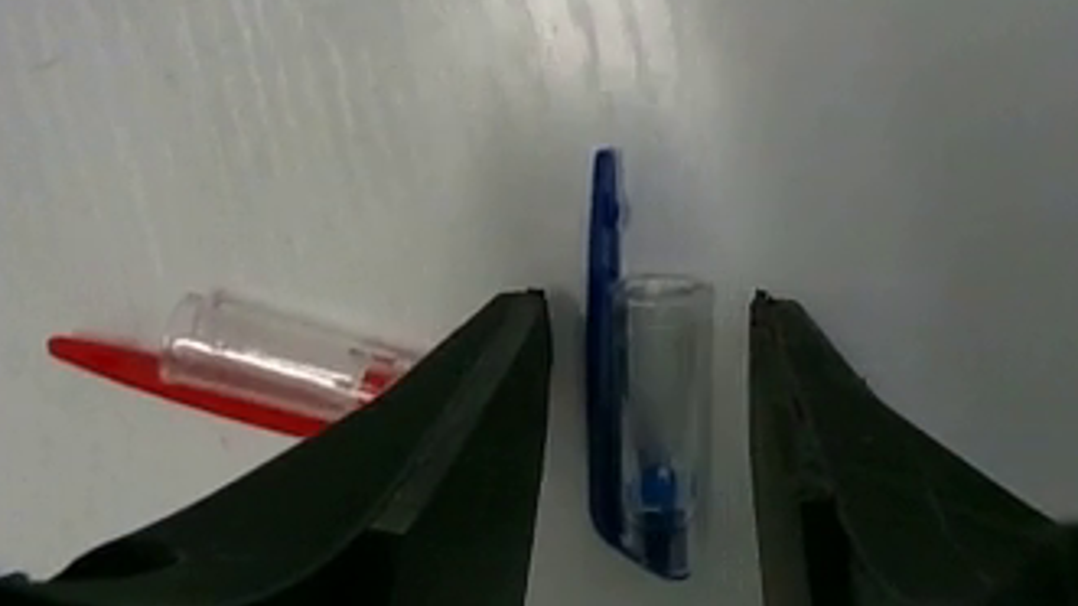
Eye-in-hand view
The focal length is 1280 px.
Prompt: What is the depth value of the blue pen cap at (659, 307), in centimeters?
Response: I'd say 15.1 centimeters.

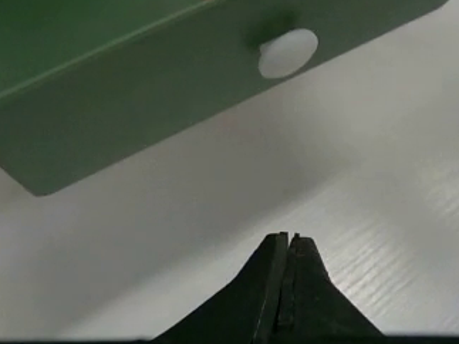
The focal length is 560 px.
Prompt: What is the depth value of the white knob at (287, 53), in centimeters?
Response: I'd say 17.9 centimeters.

